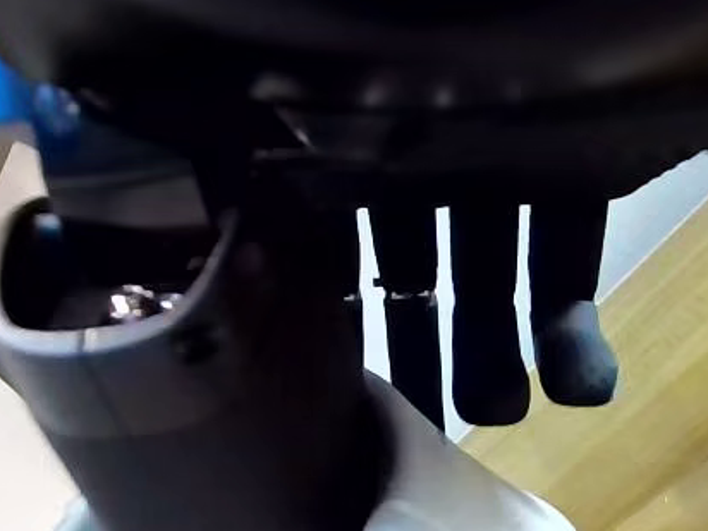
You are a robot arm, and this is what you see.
At what distance from the camera does pixel (203, 512) appear (m)? No need to be exact. -> 0.06
What depth would a depth sensor at the camera report for pixel (667, 143) (m)? No need to be exact. -> 0.06
Which of these is closer to the viewer: pixel (567, 351) or pixel (323, 418)? -> pixel (323, 418)
